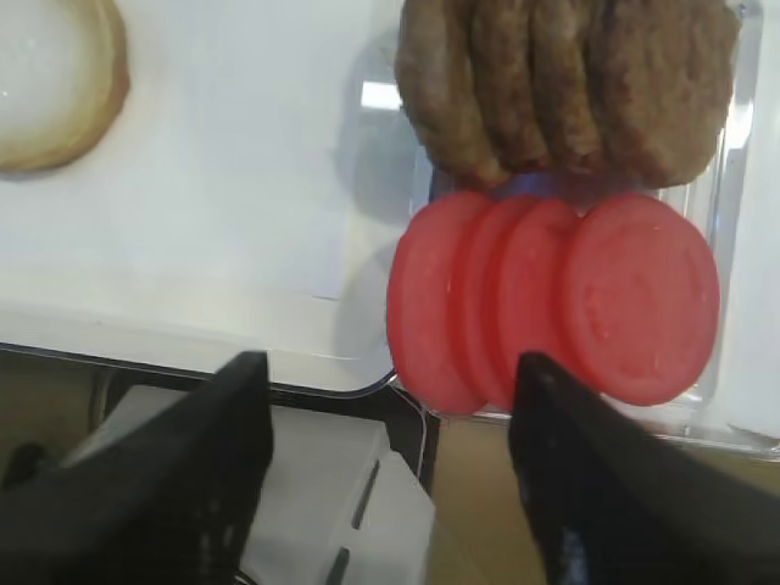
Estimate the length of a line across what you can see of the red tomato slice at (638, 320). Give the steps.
True size ≈ 8.0 cm
Edge pixels: (635, 403), (645, 196)
Size in the image = √((645 - 635)² + (403 - 196)²) = 207 px
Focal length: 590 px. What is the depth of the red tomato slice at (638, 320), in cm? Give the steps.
Distance = focal length · true size / size in the image = 590 · 8.0 / 207 = 22.8 cm
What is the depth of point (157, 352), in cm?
25.2
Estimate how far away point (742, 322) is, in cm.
25.7
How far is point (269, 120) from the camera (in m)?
0.262
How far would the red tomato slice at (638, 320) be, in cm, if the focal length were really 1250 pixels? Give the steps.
Distance = focal length · true size / size in the image = 1250 · 8.0 / 207 = 48.3 cm
